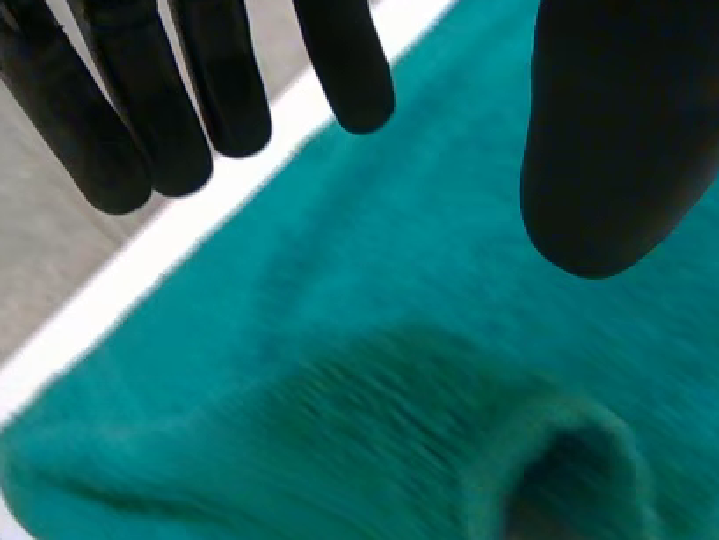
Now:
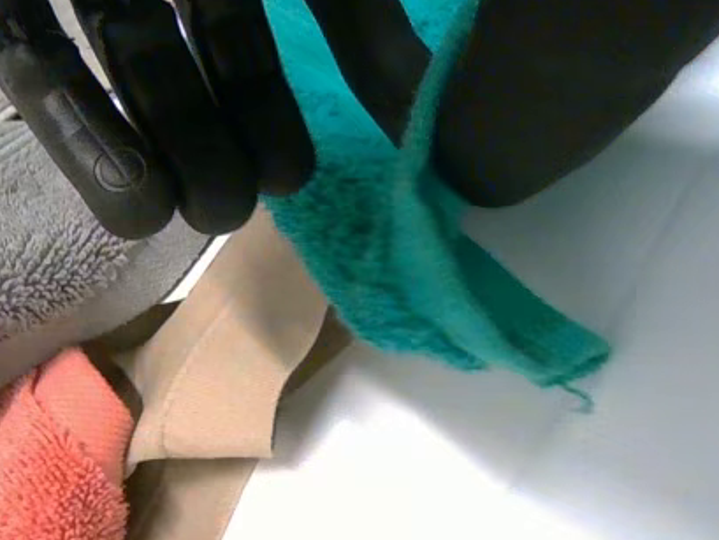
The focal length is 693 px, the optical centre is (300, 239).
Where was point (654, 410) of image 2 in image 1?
out of view
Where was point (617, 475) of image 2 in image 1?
out of view
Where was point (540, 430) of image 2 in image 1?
out of view
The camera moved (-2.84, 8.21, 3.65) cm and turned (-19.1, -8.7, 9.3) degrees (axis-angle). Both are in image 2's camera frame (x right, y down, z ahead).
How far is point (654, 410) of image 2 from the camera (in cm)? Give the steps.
Same point in image 1: out of view, so can't triangulate
Estimated depth ~ 12.4 cm
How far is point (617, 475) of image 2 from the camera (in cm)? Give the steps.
Same point in image 1: out of view, so can't triangulate
Estimated depth ~ 12.3 cm
